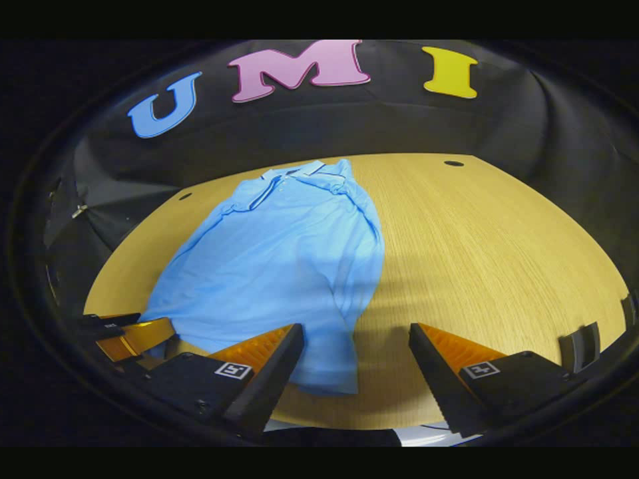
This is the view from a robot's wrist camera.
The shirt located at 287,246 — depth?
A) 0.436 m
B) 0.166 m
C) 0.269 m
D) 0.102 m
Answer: C
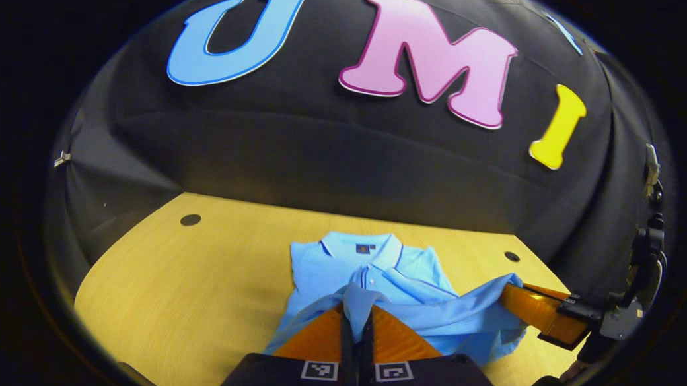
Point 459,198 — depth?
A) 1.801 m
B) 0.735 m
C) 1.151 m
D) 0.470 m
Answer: D
